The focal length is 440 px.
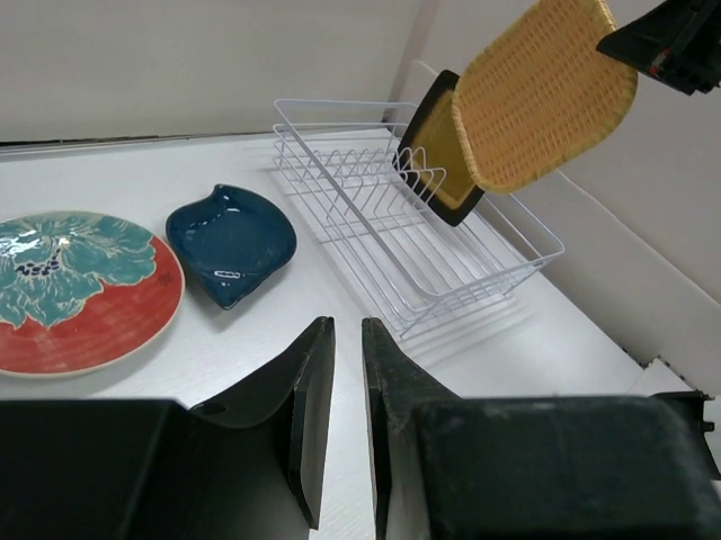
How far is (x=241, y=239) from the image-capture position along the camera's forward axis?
574 mm

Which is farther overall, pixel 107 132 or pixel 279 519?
pixel 107 132

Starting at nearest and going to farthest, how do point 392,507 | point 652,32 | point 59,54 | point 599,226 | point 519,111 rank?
point 392,507, point 652,32, point 519,111, point 59,54, point 599,226

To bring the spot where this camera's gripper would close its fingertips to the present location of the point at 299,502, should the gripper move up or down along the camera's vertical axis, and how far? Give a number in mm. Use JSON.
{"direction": "down", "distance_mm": 24}

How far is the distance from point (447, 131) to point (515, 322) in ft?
1.080

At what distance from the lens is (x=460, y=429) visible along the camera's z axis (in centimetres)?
3.2

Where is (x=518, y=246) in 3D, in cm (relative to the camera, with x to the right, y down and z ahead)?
(30.4, -5.8, 86.4)

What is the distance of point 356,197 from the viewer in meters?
0.764

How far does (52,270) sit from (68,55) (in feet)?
0.963

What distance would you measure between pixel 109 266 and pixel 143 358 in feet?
0.390

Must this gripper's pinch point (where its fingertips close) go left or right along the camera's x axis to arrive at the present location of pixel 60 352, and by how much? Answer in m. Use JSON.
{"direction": "left", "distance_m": 0.273}

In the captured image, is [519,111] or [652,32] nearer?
[652,32]

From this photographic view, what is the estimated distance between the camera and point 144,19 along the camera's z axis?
577 millimetres

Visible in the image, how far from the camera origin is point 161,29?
598 millimetres

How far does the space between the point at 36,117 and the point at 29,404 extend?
71.4cm

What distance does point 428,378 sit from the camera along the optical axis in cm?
9.2

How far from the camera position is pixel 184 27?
61.5cm

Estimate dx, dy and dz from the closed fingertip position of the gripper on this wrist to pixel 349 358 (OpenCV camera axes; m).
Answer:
(-0.011, 0.082, 0.380)

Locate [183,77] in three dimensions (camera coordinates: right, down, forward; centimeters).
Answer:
(-27.4, -30.3, 66.3)

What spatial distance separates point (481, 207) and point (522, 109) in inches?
16.74

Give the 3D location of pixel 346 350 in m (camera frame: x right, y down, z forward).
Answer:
(-0.021, 0.090, 0.536)

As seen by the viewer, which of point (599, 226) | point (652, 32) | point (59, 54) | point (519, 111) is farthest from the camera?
point (599, 226)

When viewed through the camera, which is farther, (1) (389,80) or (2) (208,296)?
(1) (389,80)

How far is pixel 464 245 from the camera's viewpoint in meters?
0.777

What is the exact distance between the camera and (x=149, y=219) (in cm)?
56.4

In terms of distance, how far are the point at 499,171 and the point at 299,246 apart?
0.944 ft

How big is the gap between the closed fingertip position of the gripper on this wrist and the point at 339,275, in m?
0.472
